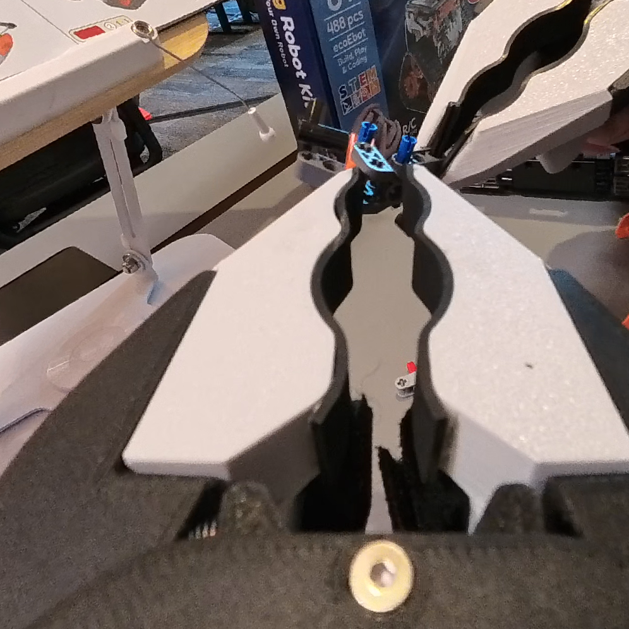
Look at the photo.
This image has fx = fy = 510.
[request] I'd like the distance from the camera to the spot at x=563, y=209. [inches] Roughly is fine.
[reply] The camera sees the spot at x=563, y=209 at a depth of 13 in.
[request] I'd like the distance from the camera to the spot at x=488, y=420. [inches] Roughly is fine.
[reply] The camera sees the spot at x=488, y=420 at a depth of 3 in.
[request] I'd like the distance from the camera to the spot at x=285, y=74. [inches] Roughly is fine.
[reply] The camera sees the spot at x=285, y=74 at a depth of 15 in.
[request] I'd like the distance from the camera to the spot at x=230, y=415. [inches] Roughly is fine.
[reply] The camera sees the spot at x=230, y=415 at a depth of 3 in.
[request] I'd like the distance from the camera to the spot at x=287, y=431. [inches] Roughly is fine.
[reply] The camera sees the spot at x=287, y=431 at a depth of 3 in.
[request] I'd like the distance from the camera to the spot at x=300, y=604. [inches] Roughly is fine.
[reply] The camera sees the spot at x=300, y=604 at a depth of 2 in.
